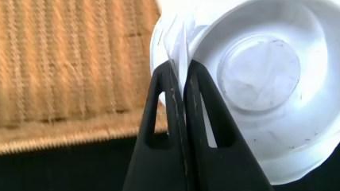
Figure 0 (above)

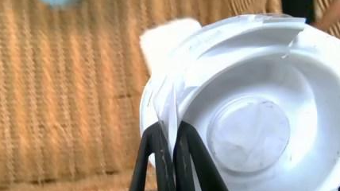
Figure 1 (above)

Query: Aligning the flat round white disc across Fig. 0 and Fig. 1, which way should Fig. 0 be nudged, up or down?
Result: down
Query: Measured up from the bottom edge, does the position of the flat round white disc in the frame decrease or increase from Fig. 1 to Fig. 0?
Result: increase
